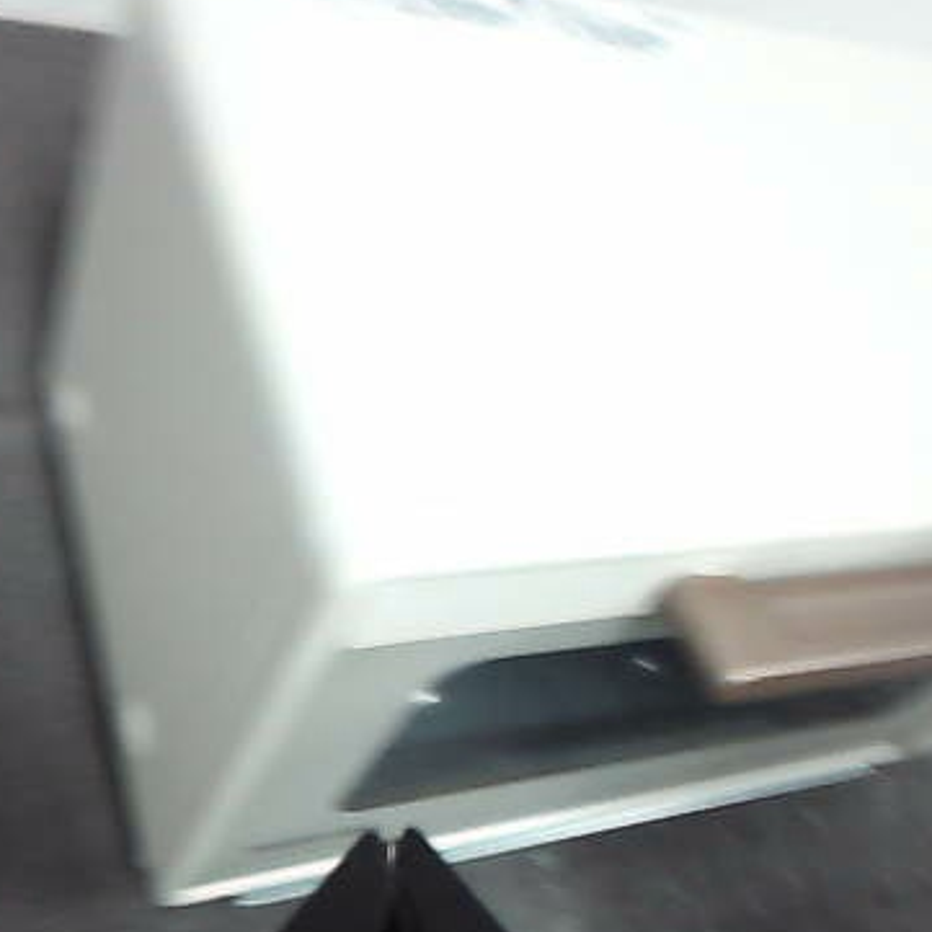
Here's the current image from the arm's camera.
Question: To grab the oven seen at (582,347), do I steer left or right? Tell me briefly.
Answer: My answer: right.

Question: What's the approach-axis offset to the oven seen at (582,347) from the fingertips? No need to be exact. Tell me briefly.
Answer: Estimated 16 centimetres.

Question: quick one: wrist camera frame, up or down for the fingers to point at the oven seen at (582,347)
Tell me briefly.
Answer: Up, in the camera frame.

